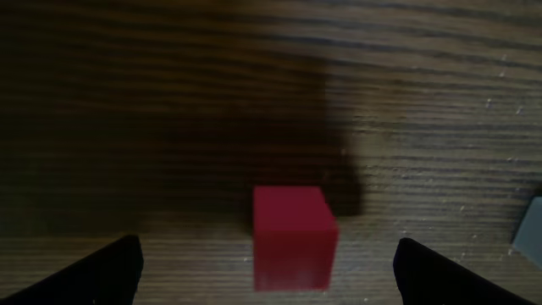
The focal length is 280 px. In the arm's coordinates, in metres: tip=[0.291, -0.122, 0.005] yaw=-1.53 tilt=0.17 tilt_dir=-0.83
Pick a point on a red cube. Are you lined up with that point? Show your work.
Red cube: at (294, 237)
Spot straight below the gripper: (265, 254)
Error right in the image ≈ 0.009 m
Error up in the image ≈ 0.014 m
Image right, in the arm's axes = (cos(yaw), sin(yaw)) = (cos(-1.53), sin(-1.53)) = (0.041, -0.999)
Image up, in the arm's axes = (-sin(yaw), cos(yaw)) = (0.999, 0.041)
Move = error right · image right + error up · image up = 0.009 · (0.041, -0.999) + 0.014 · (0.999, 0.041) = (0.014, -0.008) m
New position = tip + move = (0.291, -0.122) + (0.014, -0.008) = (0.305, -0.130) m
Distance to move = √(0.014² + (-0.008)²) = 0.016 m
Lined up (within 0.02 m)? 0.016 < 0.02, so yes
